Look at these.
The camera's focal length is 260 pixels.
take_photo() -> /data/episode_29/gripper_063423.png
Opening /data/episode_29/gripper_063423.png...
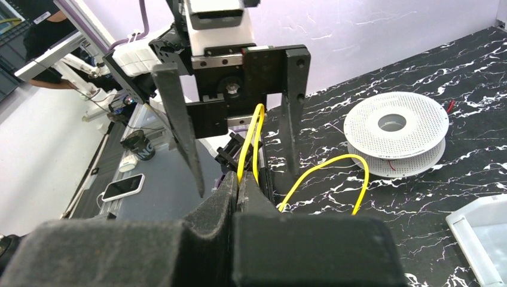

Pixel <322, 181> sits 60.3 cm from the camera.
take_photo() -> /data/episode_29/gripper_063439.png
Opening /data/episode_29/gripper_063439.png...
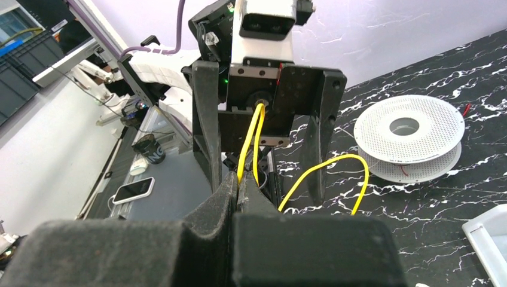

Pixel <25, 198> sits 191.7 cm from the camera.
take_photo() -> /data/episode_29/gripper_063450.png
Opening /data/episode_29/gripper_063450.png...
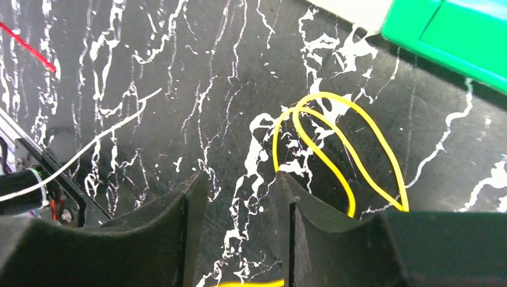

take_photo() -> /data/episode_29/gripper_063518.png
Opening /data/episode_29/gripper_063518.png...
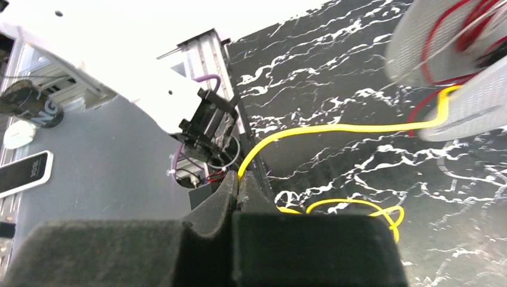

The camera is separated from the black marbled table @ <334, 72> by 47.3 cm.
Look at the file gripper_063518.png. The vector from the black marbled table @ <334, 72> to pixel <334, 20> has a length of 13.5 cm.
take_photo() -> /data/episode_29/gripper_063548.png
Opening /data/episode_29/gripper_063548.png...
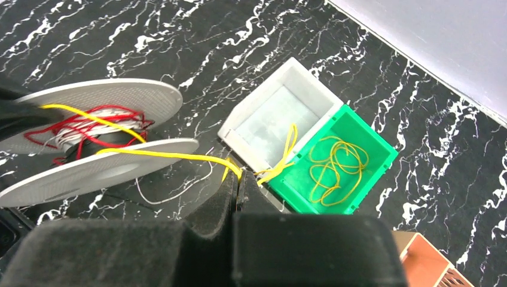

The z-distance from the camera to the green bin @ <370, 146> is 44.4 cm.
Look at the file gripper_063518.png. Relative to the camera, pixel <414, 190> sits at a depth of 35.5 cm.
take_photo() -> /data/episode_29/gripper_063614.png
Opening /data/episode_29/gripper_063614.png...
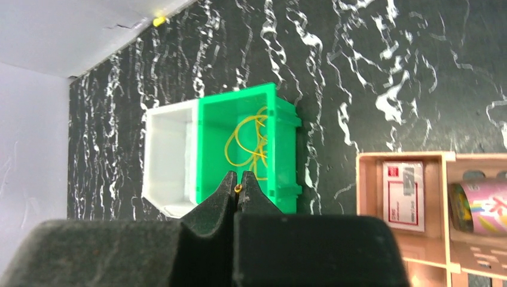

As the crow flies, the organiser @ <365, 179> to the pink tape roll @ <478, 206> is 8.6 cm.
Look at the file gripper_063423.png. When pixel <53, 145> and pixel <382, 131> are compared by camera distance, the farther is pixel <53, 145>.
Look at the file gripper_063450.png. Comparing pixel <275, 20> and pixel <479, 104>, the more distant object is pixel <275, 20>.
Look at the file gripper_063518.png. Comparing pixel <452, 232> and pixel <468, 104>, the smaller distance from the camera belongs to pixel <468, 104>.
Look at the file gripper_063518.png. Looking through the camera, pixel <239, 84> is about 51.9 cm away.
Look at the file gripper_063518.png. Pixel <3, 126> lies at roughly 64.8 cm from the camera.
